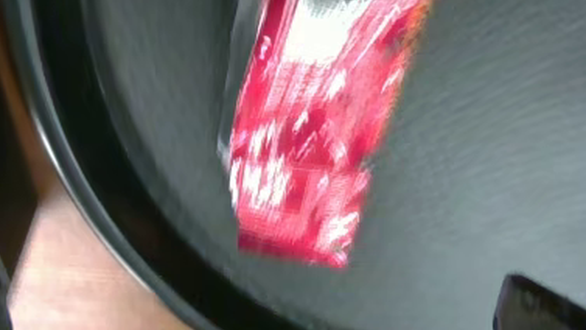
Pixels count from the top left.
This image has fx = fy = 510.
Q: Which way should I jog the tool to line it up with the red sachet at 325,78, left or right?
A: Right
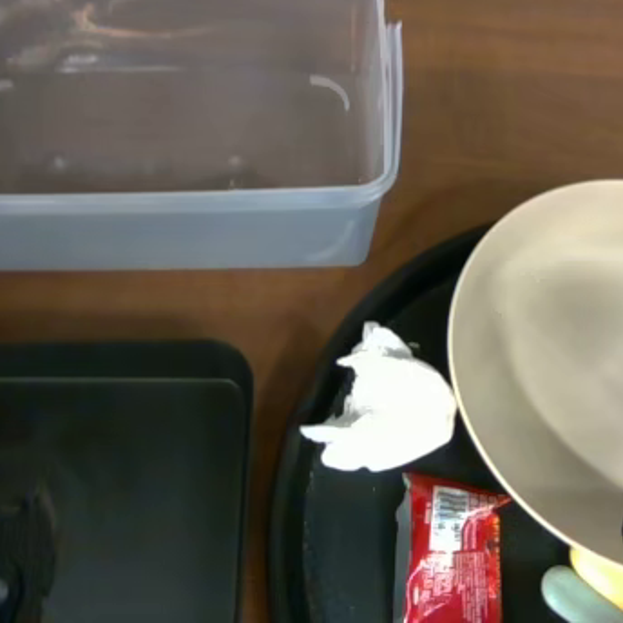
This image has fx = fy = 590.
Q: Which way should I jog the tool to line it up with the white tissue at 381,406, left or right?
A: Right
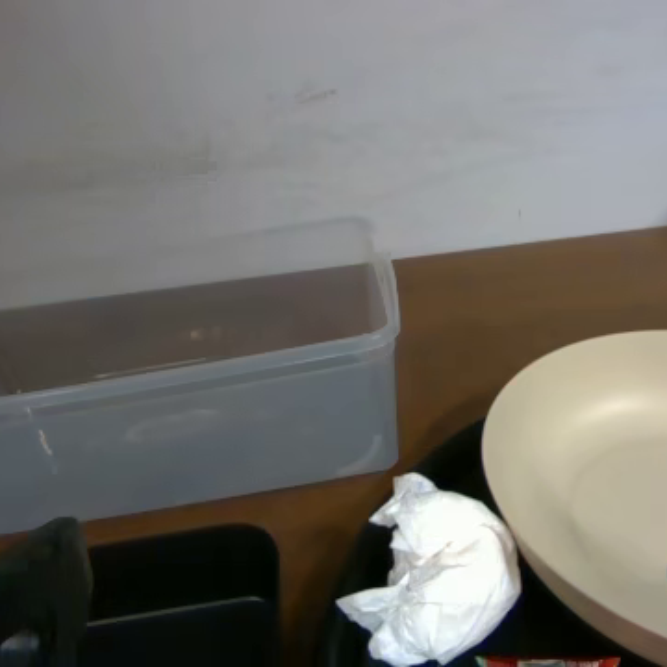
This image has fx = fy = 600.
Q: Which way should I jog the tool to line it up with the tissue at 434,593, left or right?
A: Right
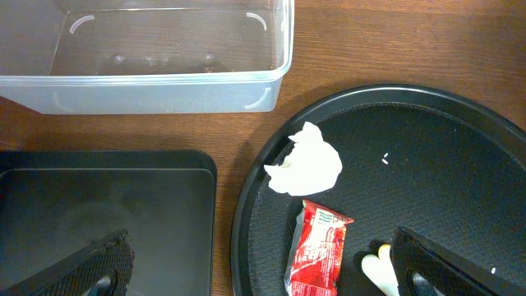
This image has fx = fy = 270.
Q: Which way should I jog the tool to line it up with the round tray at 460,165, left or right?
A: Right
